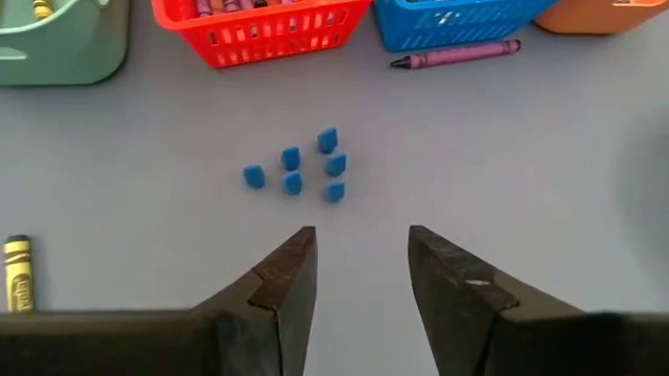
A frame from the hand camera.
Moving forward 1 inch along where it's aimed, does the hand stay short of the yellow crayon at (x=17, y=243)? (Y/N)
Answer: Y.
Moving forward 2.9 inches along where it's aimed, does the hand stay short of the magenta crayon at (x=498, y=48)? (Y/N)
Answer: Y.
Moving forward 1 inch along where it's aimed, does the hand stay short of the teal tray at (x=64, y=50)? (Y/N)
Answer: Y.
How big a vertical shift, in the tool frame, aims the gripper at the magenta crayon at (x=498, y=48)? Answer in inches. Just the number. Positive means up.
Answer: 2.5
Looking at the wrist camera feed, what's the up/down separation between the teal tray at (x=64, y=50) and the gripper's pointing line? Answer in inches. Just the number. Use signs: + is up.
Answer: 2.4
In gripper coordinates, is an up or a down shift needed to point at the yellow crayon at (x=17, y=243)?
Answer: down
